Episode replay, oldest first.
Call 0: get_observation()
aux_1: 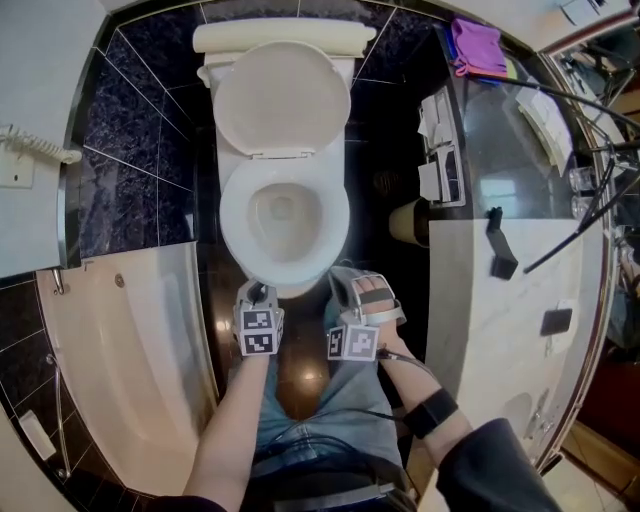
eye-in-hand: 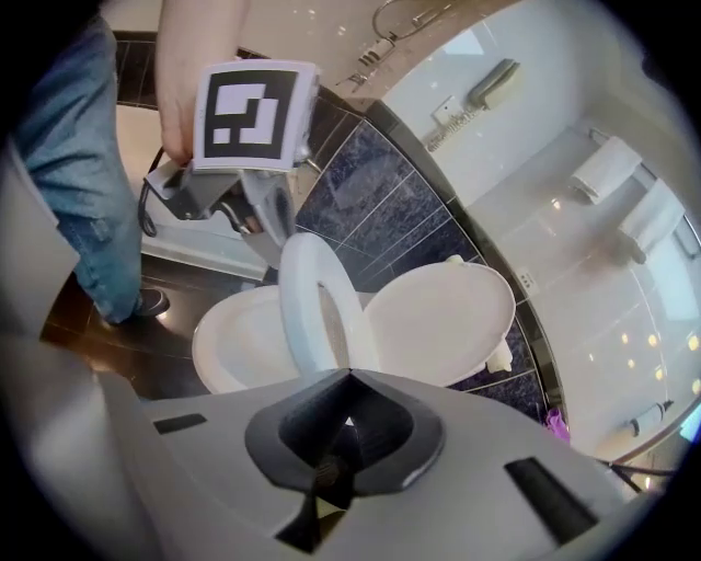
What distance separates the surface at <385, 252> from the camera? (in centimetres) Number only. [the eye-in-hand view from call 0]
81.8

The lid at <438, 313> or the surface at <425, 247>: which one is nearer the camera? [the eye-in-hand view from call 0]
lid at <438, 313>

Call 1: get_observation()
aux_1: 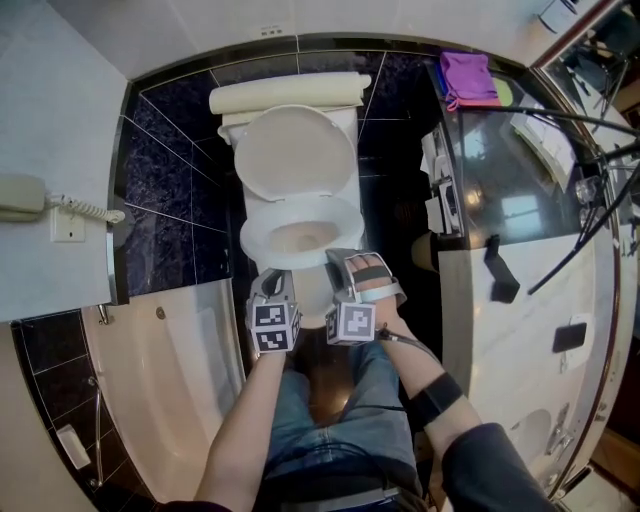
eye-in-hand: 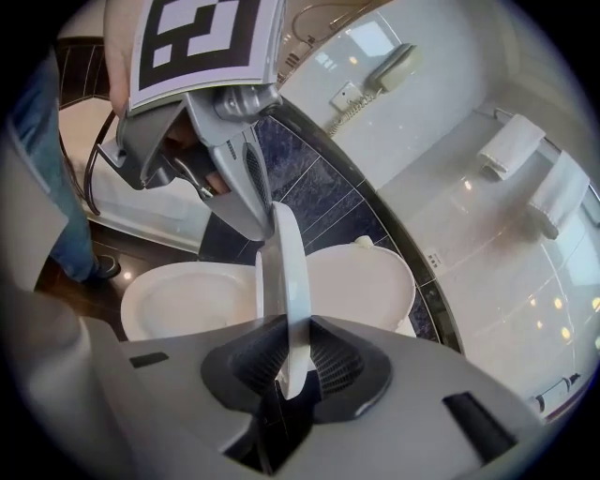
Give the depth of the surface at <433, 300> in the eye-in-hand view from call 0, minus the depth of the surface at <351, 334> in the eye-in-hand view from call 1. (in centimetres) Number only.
39.5

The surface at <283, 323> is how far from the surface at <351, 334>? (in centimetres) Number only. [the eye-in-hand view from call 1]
5.0

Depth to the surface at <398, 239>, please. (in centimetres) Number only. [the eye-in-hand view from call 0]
74.6

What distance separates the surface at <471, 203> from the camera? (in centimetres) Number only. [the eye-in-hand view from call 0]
59.5

